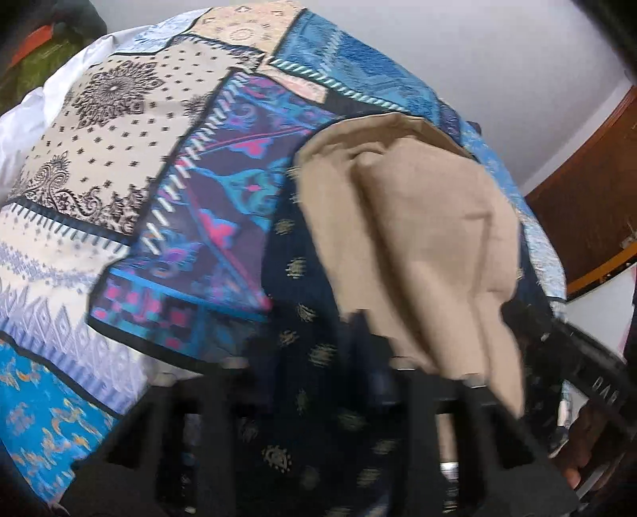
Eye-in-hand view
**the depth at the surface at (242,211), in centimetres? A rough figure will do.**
17 cm

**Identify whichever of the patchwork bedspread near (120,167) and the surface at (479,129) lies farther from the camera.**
the surface at (479,129)

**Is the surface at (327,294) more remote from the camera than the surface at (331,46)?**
nope

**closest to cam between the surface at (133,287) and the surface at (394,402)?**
the surface at (394,402)

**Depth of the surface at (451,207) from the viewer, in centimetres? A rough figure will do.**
12 cm

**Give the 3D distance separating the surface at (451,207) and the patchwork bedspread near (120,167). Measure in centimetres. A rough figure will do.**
23 cm

